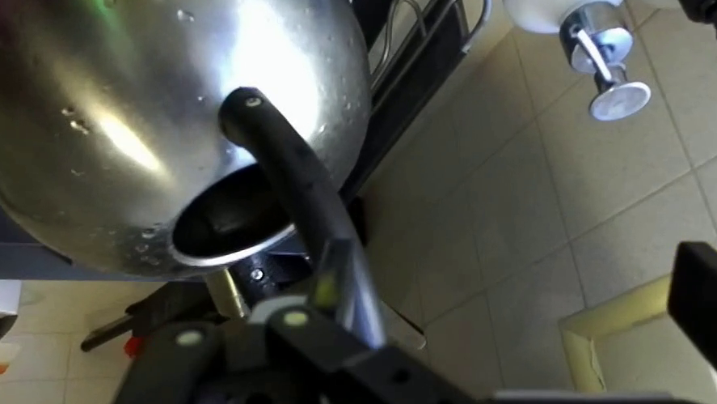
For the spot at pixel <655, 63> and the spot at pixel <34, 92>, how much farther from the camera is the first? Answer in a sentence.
Subtracting the depth of the spot at pixel <34, 92> from that of the spot at pixel <655, 63> gives 16.0cm.

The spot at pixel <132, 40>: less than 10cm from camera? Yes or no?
no

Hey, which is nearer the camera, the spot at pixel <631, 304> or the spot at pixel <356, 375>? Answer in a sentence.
Of the spot at pixel <631, 304> and the spot at pixel <356, 375>, the lower depth value goes to the spot at pixel <356, 375>.

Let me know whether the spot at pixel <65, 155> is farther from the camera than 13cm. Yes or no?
yes

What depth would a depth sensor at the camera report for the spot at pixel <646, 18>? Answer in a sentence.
The depth of the spot at pixel <646, 18> is 37.7cm.

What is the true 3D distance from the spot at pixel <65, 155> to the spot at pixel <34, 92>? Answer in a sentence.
The direct distance between the spot at pixel <65, 155> and the spot at pixel <34, 92> works out to 2.3cm.

